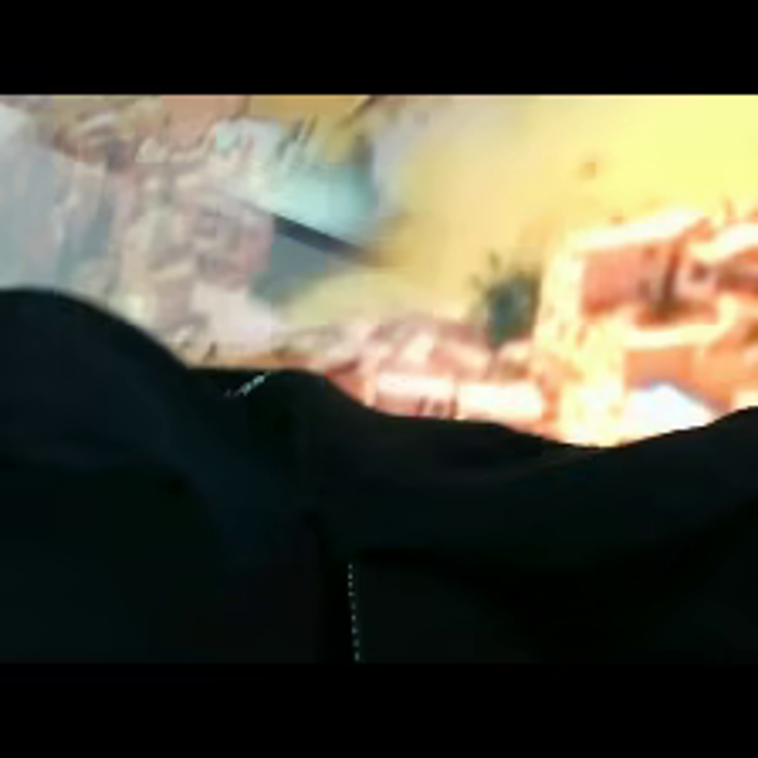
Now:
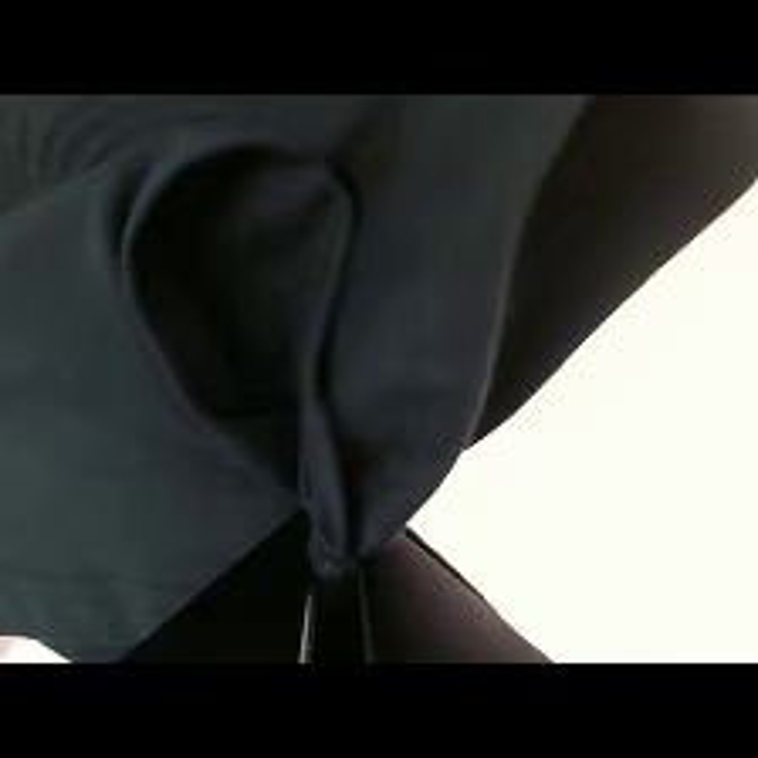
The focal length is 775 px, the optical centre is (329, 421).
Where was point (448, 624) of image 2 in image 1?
on the gripper
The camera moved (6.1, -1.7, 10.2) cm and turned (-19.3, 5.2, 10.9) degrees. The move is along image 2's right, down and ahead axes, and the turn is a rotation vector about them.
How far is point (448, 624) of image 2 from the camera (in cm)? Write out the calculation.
Same point in image 1: it moves with the camera, so can't triangulate
Estimated depth ≈ 15.2 cm
